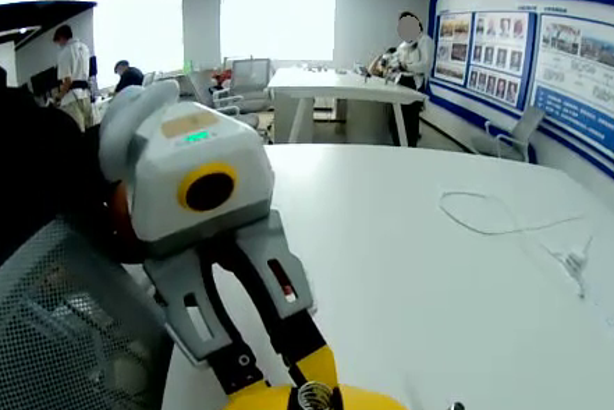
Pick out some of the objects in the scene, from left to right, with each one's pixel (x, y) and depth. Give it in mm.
- gray mesh chair: [248, 89]; 2921 mm
- white table: [304, 85]; 1888 mm
- blue white wall poster: [454, 28]; 2816 mm
- blue white wall poster: [499, 50]; 2162 mm
- gray mesh chair: [514, 144]; 2093 mm

